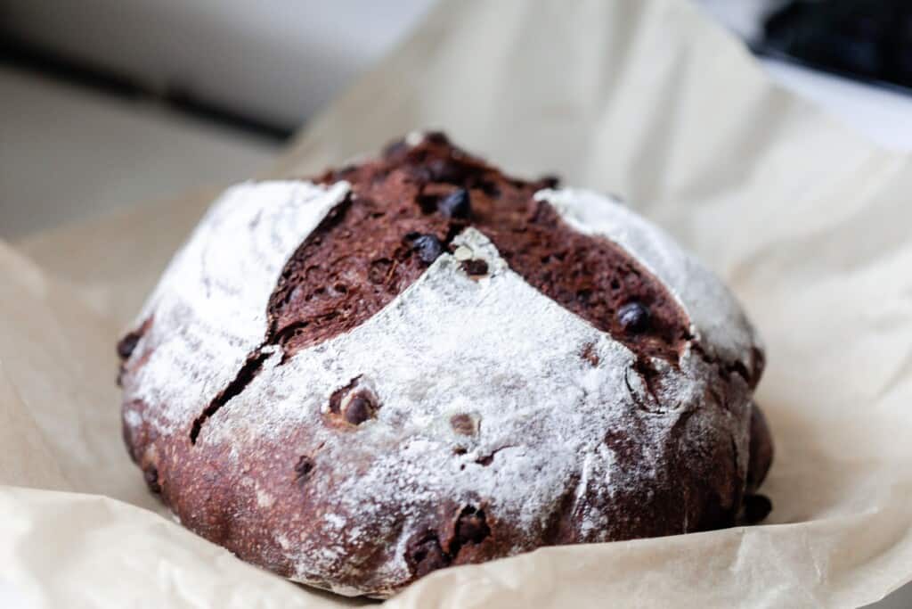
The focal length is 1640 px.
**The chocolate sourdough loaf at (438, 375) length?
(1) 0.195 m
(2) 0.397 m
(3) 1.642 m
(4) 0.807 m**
1

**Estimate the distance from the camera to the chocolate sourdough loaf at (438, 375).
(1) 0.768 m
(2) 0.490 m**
2

